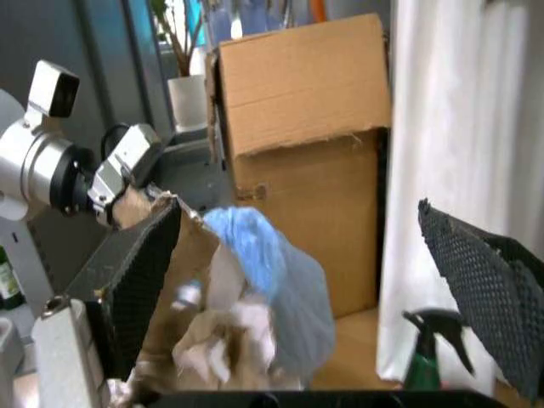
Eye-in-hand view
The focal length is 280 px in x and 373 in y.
Please estimate how far the spot at (383, 363) lies from the spot at (337, 174). In inches, please.

12.5

Please estimate how far the spot at (346, 71) lies from the spot at (479, 42). In inches, please.

8.7

Please estimate how far the spot at (331, 87) lies from the spot at (439, 192). In inches, please.

9.4

